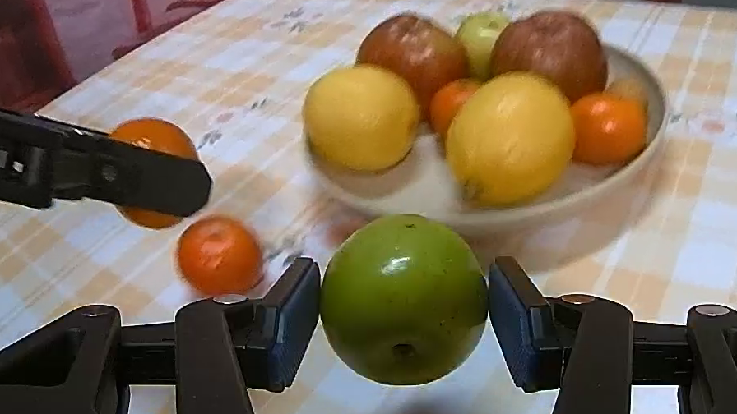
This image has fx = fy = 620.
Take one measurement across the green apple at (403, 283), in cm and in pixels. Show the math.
Real size ≈ 4.2 cm
Opposite edges: (403, 214), (403, 385)
Apparent size = 385 - 214 = 171 px
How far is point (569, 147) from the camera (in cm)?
26.5
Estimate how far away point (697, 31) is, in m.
0.421
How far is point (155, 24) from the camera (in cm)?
76.6
